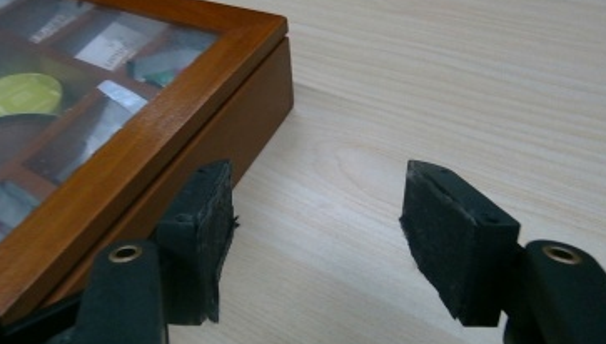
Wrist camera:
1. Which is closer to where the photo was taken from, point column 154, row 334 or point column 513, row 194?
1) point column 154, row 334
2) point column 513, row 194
1
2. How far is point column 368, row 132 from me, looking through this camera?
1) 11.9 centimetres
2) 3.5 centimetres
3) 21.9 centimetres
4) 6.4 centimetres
3
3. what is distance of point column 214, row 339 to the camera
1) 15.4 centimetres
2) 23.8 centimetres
1
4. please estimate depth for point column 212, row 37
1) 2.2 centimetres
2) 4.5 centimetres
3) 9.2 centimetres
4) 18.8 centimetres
4
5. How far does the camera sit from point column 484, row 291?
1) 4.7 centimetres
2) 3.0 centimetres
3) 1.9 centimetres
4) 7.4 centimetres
4
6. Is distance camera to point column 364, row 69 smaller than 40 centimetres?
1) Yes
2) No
1
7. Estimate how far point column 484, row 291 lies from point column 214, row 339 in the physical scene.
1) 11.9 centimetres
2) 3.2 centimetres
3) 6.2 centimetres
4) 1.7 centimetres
1
